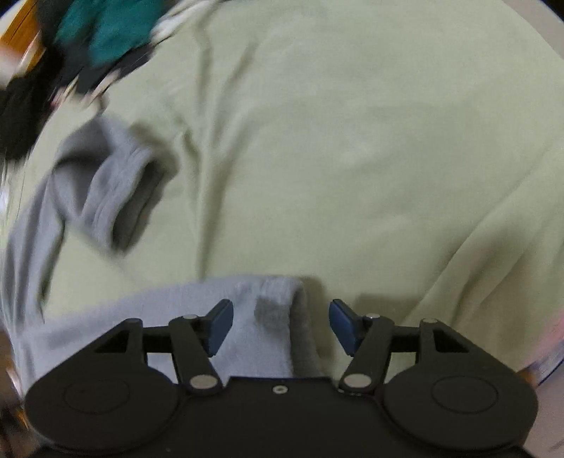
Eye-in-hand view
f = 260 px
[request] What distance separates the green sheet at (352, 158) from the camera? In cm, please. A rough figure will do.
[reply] About 19 cm
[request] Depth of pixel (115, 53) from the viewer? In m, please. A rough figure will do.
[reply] About 0.30 m
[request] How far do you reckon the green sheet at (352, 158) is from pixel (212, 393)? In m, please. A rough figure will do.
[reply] About 0.18 m
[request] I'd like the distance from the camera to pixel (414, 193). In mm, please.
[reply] About 170 mm
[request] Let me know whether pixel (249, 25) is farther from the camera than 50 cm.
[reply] No
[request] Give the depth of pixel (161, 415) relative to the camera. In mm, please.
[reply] About 41 mm
